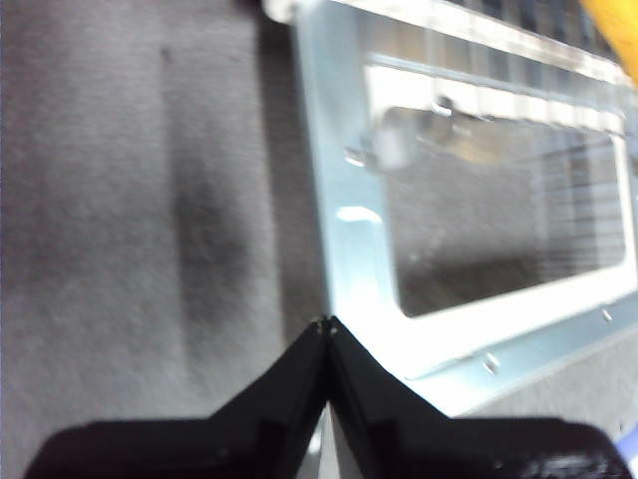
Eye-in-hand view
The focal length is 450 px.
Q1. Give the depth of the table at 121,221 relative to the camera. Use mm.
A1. Roughly 165 millimeters.

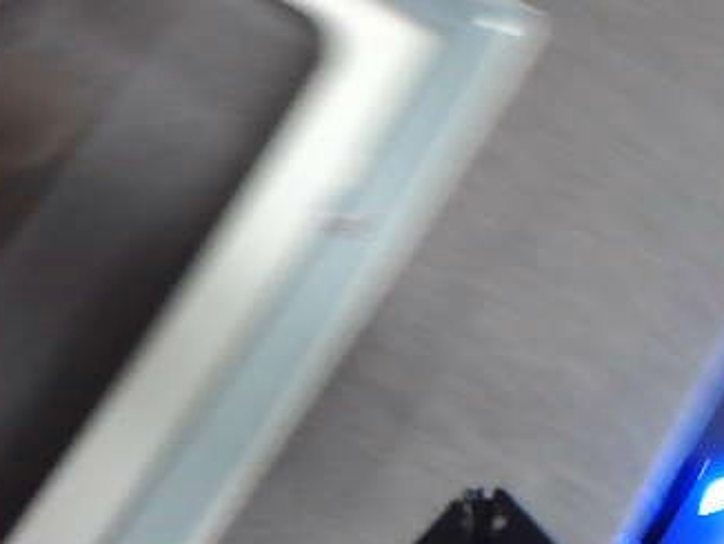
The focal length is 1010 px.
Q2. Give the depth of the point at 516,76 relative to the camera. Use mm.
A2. Roughly 344 millimeters.

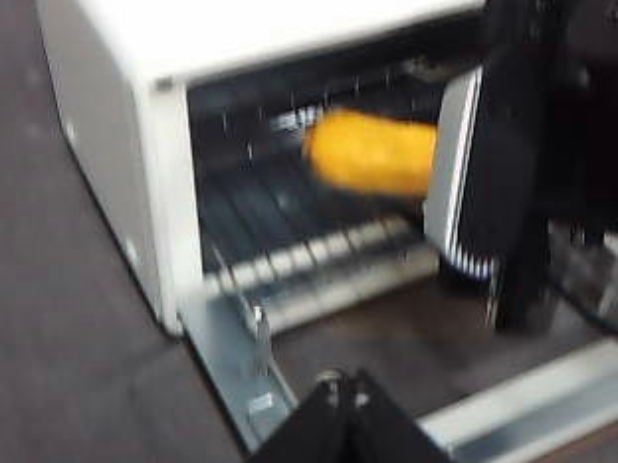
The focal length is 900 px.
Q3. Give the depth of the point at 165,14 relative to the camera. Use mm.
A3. Roughly 411 millimeters.

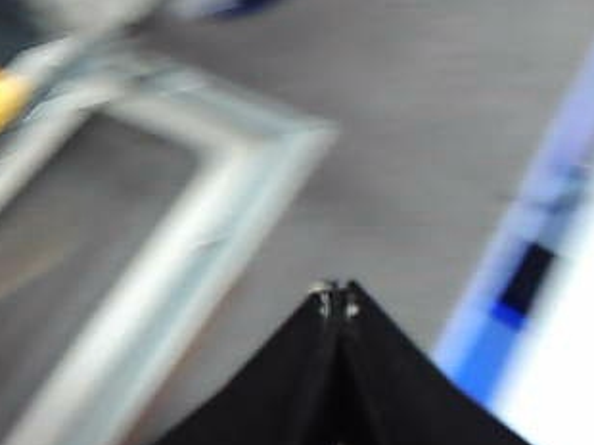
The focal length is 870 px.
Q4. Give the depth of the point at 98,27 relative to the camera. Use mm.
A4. Roughly 509 millimeters.

